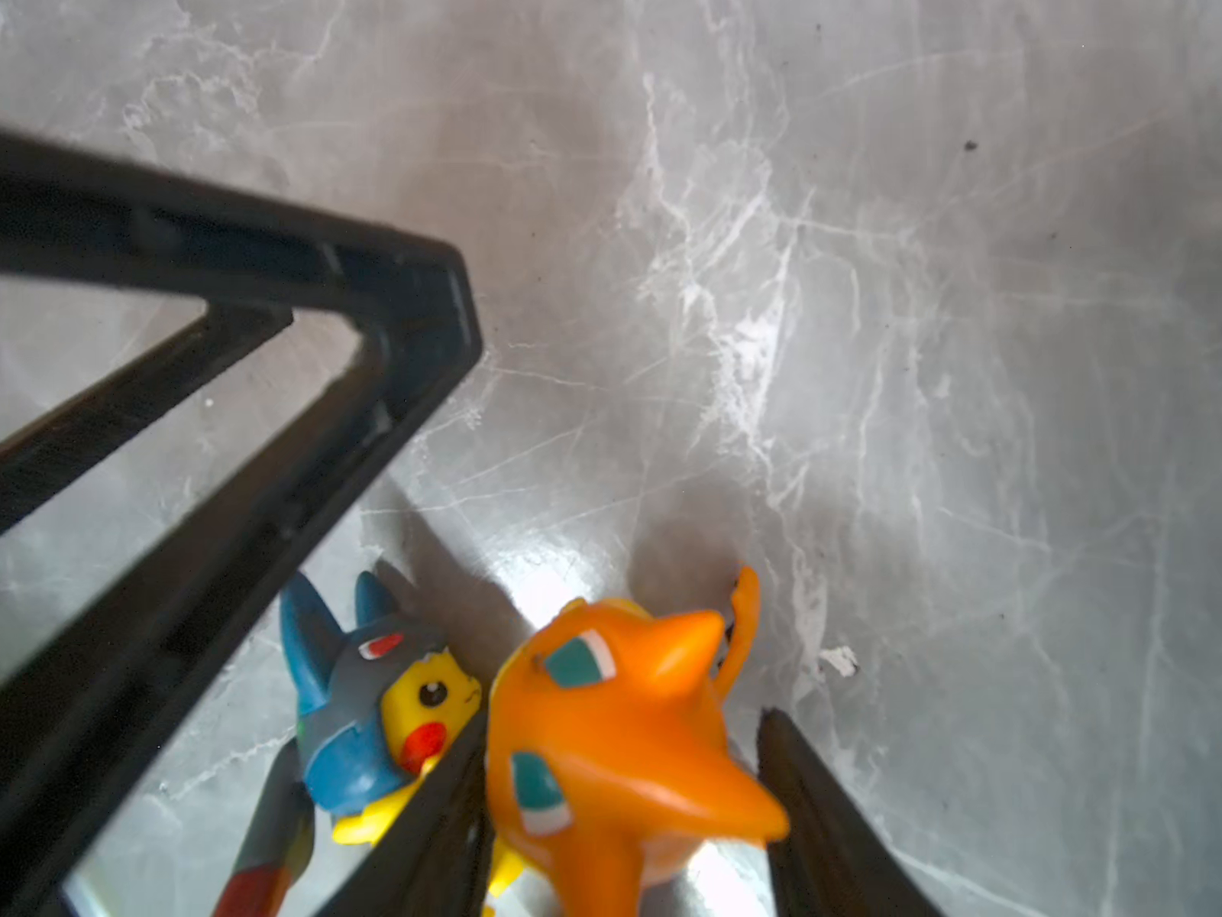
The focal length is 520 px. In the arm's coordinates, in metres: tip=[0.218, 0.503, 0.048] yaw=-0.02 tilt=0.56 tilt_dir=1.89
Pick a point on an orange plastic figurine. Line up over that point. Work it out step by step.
Orange plastic figurine: pixel (617, 781)
Where the gripper would land: (621, 737)
Offset right in the image ≈ 0.005 m
Offset up in the image ≈ 0.006 m (measured parallel to the ground, though from here the point appears below the landing spot)
Image right, in the arm's axes = (cos(yaw), sin(yaw)) = (cos(-0.02), sin(-0.02)) = (1.000, -0.020)
Image up, in the arm's axes = (-sin(yaw), cos(yaw)) = (0.020, 1.000)
Move = offset right × image right + offset up × image up = 0.005 × (1.000, -0.020) + 0.006 × (0.020, 1.000) = (0.005, 0.006) m
Target = tip + move = (0.218, 0.503) + (0.005, 0.006) = (0.223, 0.509) m
Length of the move = √(0.005² + 0.006²) = 0.008 m
Lined up already (within 0.02 m)? 0.008 < 0.02, so yes
